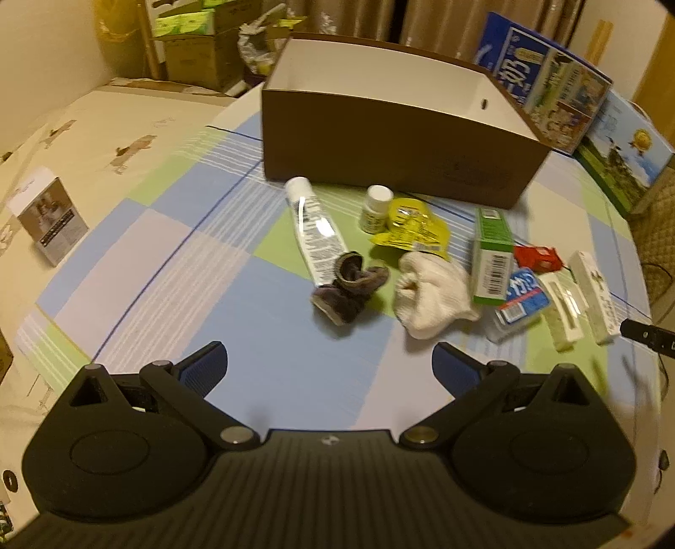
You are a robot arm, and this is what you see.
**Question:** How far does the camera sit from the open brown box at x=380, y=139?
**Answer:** Roughly 31.1 centimeters.

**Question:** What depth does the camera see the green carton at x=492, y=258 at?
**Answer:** Roughly 22.2 centimeters.

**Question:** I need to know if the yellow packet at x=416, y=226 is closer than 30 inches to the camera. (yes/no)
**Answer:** Yes.

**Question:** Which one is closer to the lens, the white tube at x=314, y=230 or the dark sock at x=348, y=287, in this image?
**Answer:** The dark sock.

